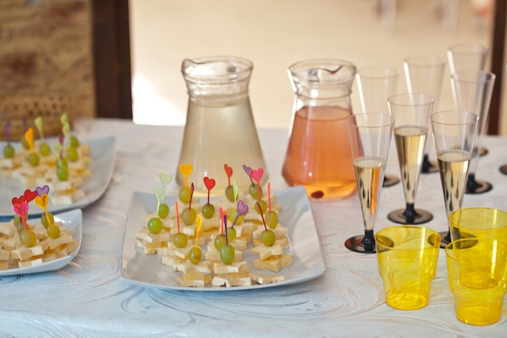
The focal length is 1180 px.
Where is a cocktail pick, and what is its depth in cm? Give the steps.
Pixel: (198, 228)
Endpoints: (196, 247), (199, 215)
Size in the image = sqrt((199 - 196)**2 + (247 - 215)**2) = 32 px
Real size ~ 4.0 cm
Depth = focal length * real size / size in the image = 1180 * 4.0 / 32 = 147.5 cm
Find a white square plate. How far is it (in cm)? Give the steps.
Pixel: (287, 219)
Endpoints: (124, 251), (318, 240)
Size in the image = sqrt((318 - 124)**2 + (251 - 240)**2) = 194 px
Real size ~ 24.7 cm
Depth = focal length * real size / size in the image = 1180 * 24.7 / 194 = 150.2 cm
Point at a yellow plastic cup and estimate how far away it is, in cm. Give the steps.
Pixel: (407, 264)
Endpoints: (406, 309), (407, 225)
Size in the image = sqrt((407 - 406)**2 + (309 - 225)**2) = 84 px
Real size ~ 9.5 cm
Depth = focal length * real size / size in the image = 1180 * 9.5 / 84 = 133.5 cm
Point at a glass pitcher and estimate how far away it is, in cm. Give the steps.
Pixel: (321, 129)
Endpoints: (321, 59), (321, 198)
Size in the image = 198 - 59 = 139 px
Real size ~ 19.8 cm
Depth = focal length * real size / size in the image = 1180 * 19.8 / 139 = 168.1 cm
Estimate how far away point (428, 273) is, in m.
1.343
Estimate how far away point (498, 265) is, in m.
1.297
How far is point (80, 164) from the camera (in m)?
1.799
